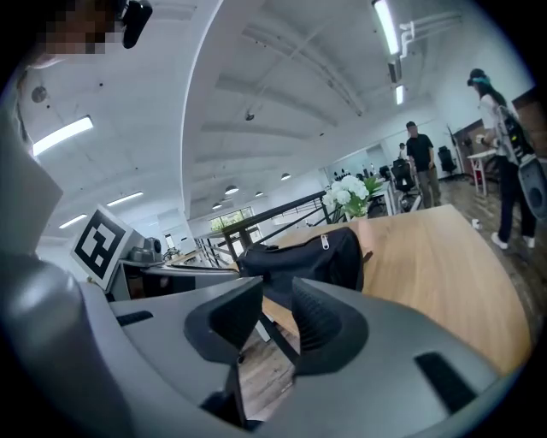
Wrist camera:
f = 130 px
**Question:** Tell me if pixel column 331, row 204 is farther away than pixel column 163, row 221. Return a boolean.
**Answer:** False

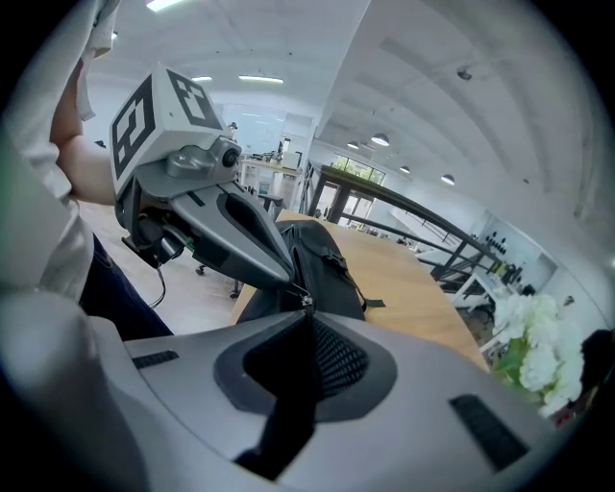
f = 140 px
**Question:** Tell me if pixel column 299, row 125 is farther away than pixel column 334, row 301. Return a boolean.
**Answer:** True

